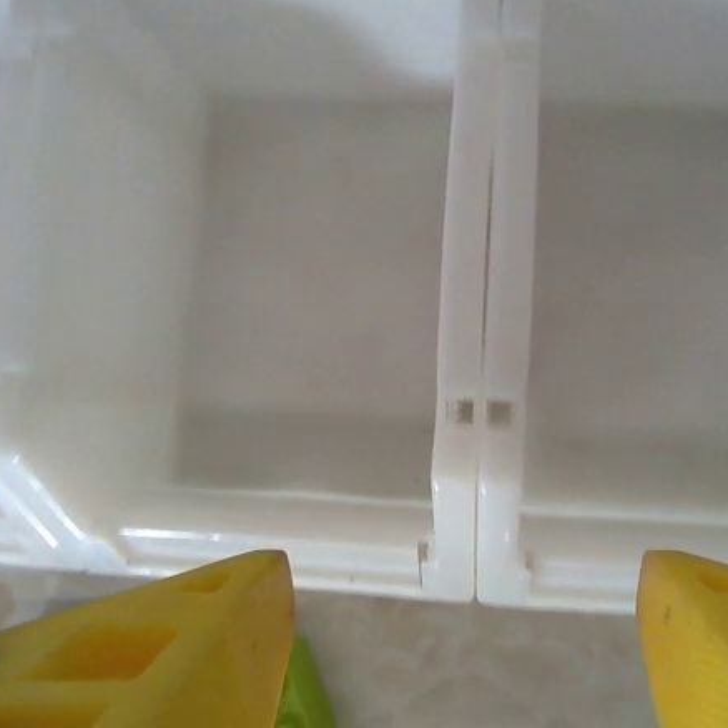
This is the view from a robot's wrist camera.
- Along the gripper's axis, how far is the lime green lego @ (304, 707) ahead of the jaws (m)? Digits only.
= 0.067
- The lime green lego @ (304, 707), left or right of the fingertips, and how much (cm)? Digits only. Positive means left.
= +5.1
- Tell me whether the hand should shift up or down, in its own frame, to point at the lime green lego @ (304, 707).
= down
